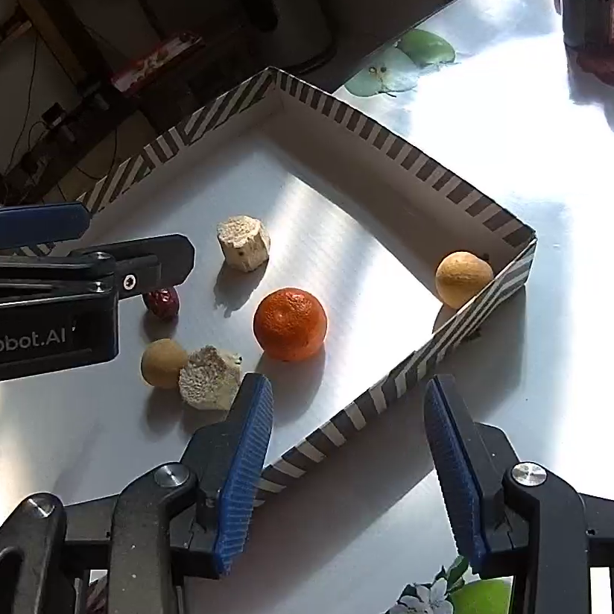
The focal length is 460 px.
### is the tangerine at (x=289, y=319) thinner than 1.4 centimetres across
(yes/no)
no

